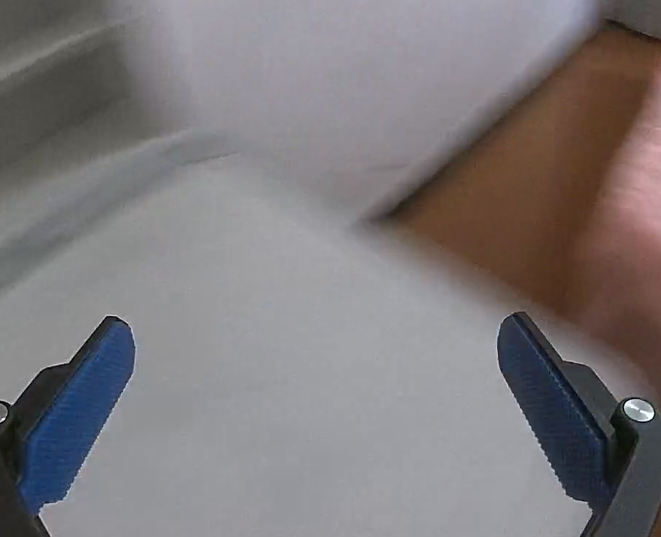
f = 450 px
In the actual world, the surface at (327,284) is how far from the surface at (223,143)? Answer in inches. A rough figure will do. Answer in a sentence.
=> From the surface at (327,284) to the surface at (223,143) it is 7 in.
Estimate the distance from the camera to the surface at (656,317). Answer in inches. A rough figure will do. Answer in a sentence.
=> Judging by eye, the surface at (656,317) is 21 in from the camera.
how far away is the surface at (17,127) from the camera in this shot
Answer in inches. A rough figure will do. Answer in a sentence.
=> From the viewpoint of this photo, the surface at (17,127) is 16 in away.
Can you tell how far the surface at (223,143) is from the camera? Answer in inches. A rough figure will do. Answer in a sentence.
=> The depth of the surface at (223,143) is 15 in.
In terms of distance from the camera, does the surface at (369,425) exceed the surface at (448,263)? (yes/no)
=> No.
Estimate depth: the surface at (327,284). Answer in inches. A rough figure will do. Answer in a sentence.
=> The surface at (327,284) appears at a camera distance of 11 in.
